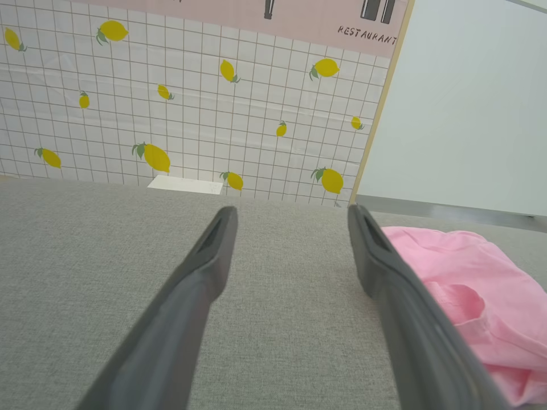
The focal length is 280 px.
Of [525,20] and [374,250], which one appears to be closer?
[374,250]

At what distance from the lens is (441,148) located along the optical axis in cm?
104.1

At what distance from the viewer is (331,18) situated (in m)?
0.718

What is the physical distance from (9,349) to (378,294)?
0.840ft

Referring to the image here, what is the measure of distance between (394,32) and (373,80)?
0.440 ft

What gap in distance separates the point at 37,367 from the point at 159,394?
0.204 m

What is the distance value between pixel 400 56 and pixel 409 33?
67mm

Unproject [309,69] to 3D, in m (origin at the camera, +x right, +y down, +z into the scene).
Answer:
(0.103, -0.394, 0.780)

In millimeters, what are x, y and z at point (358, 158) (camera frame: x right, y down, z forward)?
(285, -159, 916)

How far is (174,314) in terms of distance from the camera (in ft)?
0.217

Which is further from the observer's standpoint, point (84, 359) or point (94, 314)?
point (94, 314)

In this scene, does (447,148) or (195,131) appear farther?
(447,148)

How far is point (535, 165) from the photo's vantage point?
108.5 centimetres

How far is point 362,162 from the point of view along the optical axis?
921mm

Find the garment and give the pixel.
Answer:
(492, 307)

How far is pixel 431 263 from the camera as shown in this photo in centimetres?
26.0

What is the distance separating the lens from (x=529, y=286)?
24.2cm

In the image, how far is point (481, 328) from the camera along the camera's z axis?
20.8 centimetres
